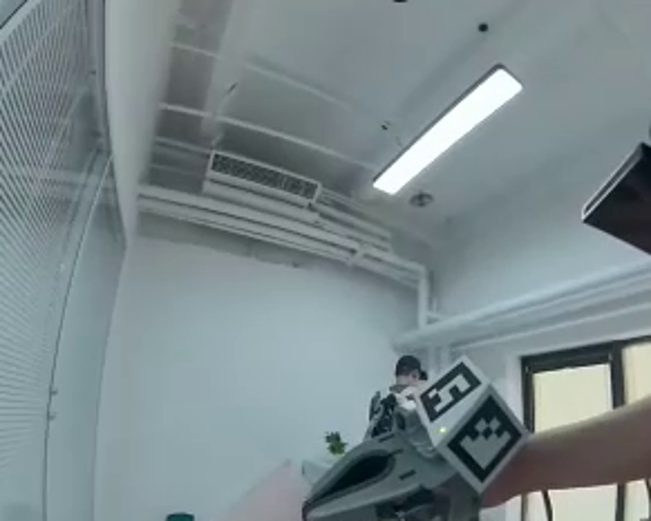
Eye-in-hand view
point [587, 164] observed depth (metres): 2.50
true distance point [587, 164] to point [256, 233] (metres): 2.85
measured depth of point [112, 124] (metres): 1.47
camera distance point [368, 191] minus point [430, 106] (metres): 0.68
point [526, 349] distance from viewpoint (metres): 2.71
sensor-to-point [256, 233] distance (metres): 2.96
camera-to-point [466, 186] distance (metres): 3.17
